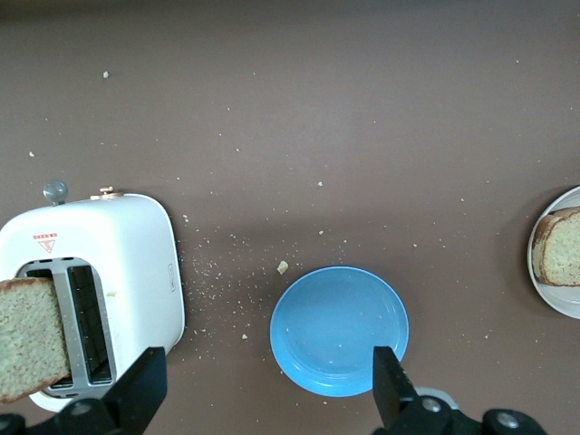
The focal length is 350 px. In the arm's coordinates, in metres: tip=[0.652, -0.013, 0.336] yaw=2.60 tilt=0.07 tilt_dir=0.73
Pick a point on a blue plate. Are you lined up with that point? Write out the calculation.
Blue plate: at (339, 312)
Going straight down, the gripper lands at: (291, 226)
Gap right in the image ≈ 0.068 m
Gap up in the image ≈ -0.127 m
Image right, in the arm's axes = (cos(yaw), sin(yaw)) = (cos(2.60), sin(2.60)) = (-0.857, 0.516)
Image up, in the arm's axes = (-sin(yaw), cos(yaw)) = (-0.516, -0.857)
Move = gap right × image right + gap up × image up = 0.068 × (-0.857, 0.516) + (-0.127) × (-0.516, -0.857) = (0.007, 0.144) m
New position = tip + move = (0.652, -0.013) + (0.007, 0.144) = (0.659, 0.131) m
Distance to move = √(0.007² + 0.144²) = 0.144 m
Lined up (within 0.02 m)? 0.144 ≥ 0.02, so no
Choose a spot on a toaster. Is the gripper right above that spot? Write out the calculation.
Toaster: at (105, 246)
Going straight down, the gripper lands at: (291, 226)
Gap right in the image ≈ -0.180 m
Gap up in the image ≈ 0.011 m, ignoring height (the point only appears below the landing spot because of the viewpoint)
Image right, in the arm's axes = (cos(yaw), sin(yaw)) = (cos(2.60), sin(2.60)) = (-0.857, 0.516)
Image up, in the arm's axes = (-sin(yaw), cos(yaw)) = (-0.516, -0.857)
Move = gap right × image right + gap up × image up = -0.180 × (-0.857, 0.516) + 0.011 × (-0.516, -0.857) = (0.149, -0.102) m
New position = tip + move = (0.652, -0.013) + (0.149, -0.102) = (0.801, -0.115) m
Distance to move = √(0.149² + (-0.102)²) = 0.181 m
Lined up (within 0.02 m)? 0.181 ≥ 0.02, so no
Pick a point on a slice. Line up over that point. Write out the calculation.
Slice: at (33, 353)
Going straight down, the gripper lands at: (291, 226)
Gap right in the image ≈ -0.244 m
Gap up in the image ≈ -0.086 m
Image right, in the arm's axes = (cos(yaw), sin(yaw)) = (cos(2.60), sin(2.60)) = (-0.857, 0.516)
Image up, in the arm's axes = (-sin(yaw), cos(yaw)) = (-0.516, -0.857)
Move = gap right × image right + gap up × image up = -0.244 × (-0.857, 0.516) + (-0.086) × (-0.516, -0.857) = (0.253, -0.052) m
New position = tip + move = (0.652, -0.013) + (0.253, -0.052) = (0.905, -0.065) m
Distance to move = √(0.253² + (-0.052)²) = 0.258 m
Lined up to begin with (within 0.02 m)? 0.258 ≥ 0.02, so no
